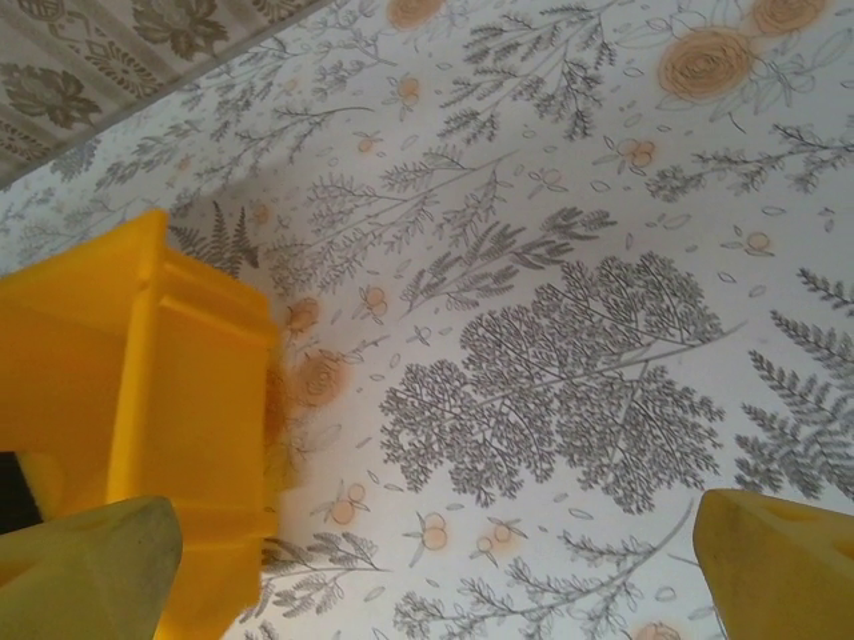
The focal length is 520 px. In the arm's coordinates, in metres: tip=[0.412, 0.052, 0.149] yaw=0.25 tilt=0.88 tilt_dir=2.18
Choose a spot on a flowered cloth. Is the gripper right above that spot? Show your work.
Flowered cloth: pixel (574, 334)
Going straight down, the gripper lands at: (566, 516)
Offset right in the picture ≈ 0.011 m
Offset up in the picture ≈ 0.076 m
Picture right, in the arm's axes = (cos(yaw), sin(yaw)) = (cos(0.25), sin(0.25)) = (0.969, 0.247)
Picture up, in the arm's axes = (-sin(yaw), cos(yaw)) = (-0.247, 0.969)
Move = offset right · picture right + offset up · picture up = 0.011 · (0.969, 0.247) + 0.076 · (-0.247, 0.969) = (-0.008, 0.076) m
New position = tip + move = (0.412, 0.052) + (-0.008, 0.076) = (0.404, 0.128) m
Length of the move = √((-0.008)² + 0.076²) = 0.076 m
Lined up (within 0.02 m)? 0.076 ≥ 0.02, so no
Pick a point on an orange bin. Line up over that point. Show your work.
Orange bin: pixel (134, 374)
Going straight down, the gripper lands at: (566, 516)
Offset right in the picture ≈ -0.133 m
Offset up in the picture ≈ 0.050 m
Picture right, in the arm's axes = (cos(yaw), sin(yaw)) = (cos(0.25), sin(0.25)) = (0.969, 0.247)
Picture up, in the arm's axes = (-sin(yaw), cos(yaw)) = (-0.247, 0.969)
Move = offset right · picture right + offset up · picture up = -0.133 · (0.969, 0.247) + 0.050 · (-0.247, 0.969) = (-0.141, 0.016) m
New position = tip + move = (0.412, 0.052) + (-0.141, 0.016) = (0.271, 0.068) m
Length of the move = √((-0.141)² + 0.016²) = 0.142 m
Already lined up (within 0.02 m)? 0.142 ≥ 0.02, so no
